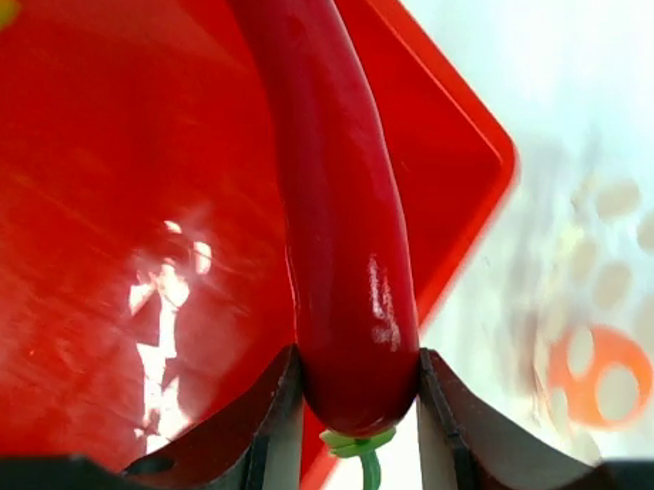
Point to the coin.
I can't spot any coin.
Camera-to-long red toy chili pepper located at (342,227) range (centimeters)? A rough figure will do. Tell me briefly.
It's 12 centimeters away.
How far is it from the spot at (587,345) over to the spot at (335,50) (centimeters)? A rough figure will do. Tell me briefly.
I get 40 centimeters.
